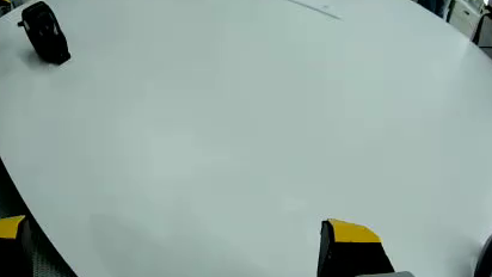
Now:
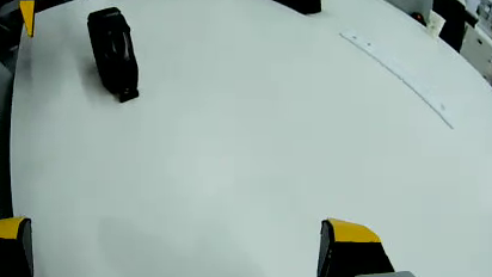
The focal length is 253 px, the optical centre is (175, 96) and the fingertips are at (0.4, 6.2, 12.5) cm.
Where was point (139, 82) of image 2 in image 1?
[70, 50]
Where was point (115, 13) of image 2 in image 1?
[40, 4]
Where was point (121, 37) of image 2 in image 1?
[49, 17]
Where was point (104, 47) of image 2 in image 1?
[37, 27]
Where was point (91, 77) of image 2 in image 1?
[31, 59]
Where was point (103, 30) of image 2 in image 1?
[34, 15]
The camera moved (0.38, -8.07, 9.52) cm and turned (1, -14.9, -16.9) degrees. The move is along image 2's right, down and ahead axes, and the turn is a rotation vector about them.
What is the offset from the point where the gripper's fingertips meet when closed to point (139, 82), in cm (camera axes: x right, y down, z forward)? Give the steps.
Match in image 1: (70, 50)
Lens distortion: too large to triangulate
Estimated depth ≈ 30.2 cm
Right of the camera = (x - centre x) * depth / focal length = (139 - 175) * 30.2 / 253 = -4.3 cm
Down from the camera = (y - centre y) * depth / focal length = (82 - 96) * 30.2 / 253 = -1.7 cm
From the fingertips = (right, down, depth) - fingertips = (-4.3, -1.7, 30.2) - (0.4, 6.2, 12.5) = (-4.7, -7.9, 17.7) cm
Would closing now pinch that exact spot? no
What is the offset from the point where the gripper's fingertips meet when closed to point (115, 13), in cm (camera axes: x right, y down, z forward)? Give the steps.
Match in image 1: (40, 4)
Lens distortion: too large to triangulate
Estimated depth ≈ 28.8 cm
Right of the camera ≈ -7.3 cm
Down from the camera ≈ -10.0 cm
From the fingertips = (right, down, depth) - fingertips = (-7.3, -10.0, 28.8) - (0.4, 6.2, 12.5) = (-7.7, -16.2, 16.3) cm
Would closing now pinch that exact spot? no
